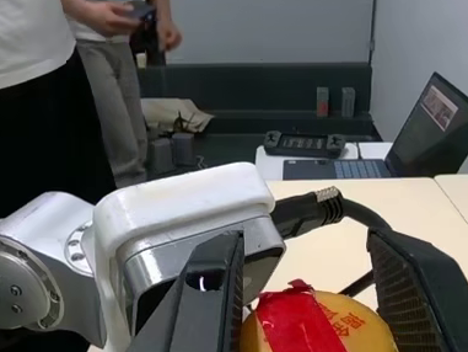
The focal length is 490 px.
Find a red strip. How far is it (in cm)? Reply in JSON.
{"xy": [307, 348], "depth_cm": 8.0}
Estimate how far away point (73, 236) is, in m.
0.23
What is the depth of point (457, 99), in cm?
107.6
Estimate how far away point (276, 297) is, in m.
0.09
